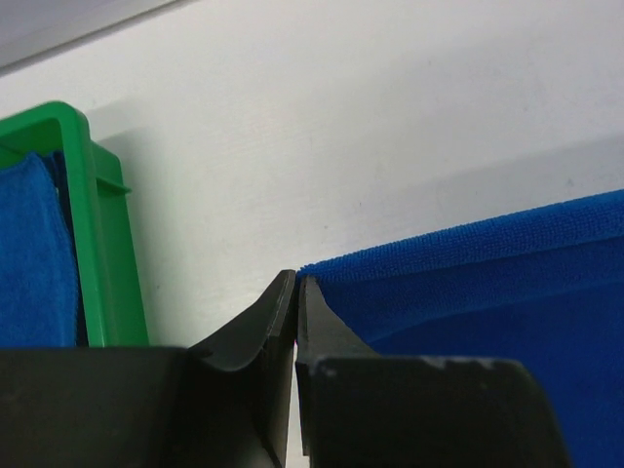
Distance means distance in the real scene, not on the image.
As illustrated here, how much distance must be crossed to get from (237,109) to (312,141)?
0.064 metres

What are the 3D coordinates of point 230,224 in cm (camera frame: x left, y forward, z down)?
(5.5, 26.8, -1.0)

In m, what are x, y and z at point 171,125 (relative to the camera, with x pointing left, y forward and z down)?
(0.106, 0.290, -0.086)

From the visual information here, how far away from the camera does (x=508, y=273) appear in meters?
0.146

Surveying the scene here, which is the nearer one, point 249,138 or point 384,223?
point 384,223

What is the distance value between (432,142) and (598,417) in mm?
178

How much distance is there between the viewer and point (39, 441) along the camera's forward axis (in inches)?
1.15

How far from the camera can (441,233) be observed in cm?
13.8

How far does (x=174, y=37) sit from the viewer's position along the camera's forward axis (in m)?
0.302

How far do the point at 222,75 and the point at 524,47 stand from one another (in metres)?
0.209

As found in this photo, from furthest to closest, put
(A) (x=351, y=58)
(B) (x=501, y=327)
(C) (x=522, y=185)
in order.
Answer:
(A) (x=351, y=58)
(C) (x=522, y=185)
(B) (x=501, y=327)

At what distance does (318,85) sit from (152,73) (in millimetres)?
136

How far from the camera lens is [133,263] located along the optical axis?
26.8 cm

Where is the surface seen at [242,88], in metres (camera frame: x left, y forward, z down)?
(0.050, 0.283, -0.111)

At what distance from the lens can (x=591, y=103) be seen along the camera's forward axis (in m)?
0.233

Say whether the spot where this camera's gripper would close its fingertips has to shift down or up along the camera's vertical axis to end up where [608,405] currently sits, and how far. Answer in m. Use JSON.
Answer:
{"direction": "down", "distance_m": 0.069}

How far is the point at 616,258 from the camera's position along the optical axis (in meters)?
0.142

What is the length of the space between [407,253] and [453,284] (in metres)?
0.026

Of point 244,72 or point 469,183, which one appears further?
point 244,72

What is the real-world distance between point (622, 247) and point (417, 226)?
114 mm

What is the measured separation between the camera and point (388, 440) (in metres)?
0.029

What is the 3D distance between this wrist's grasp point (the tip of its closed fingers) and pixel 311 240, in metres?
0.107

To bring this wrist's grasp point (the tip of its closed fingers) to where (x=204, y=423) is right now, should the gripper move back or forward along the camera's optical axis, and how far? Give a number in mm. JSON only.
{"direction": "back", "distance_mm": 110}

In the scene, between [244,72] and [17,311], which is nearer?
[17,311]

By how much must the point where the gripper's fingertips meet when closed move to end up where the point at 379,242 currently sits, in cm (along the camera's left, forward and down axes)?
(-5.0, 9.6, -1.5)

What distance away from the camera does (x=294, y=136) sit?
0.269m

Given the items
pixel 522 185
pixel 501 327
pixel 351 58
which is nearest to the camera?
pixel 501 327
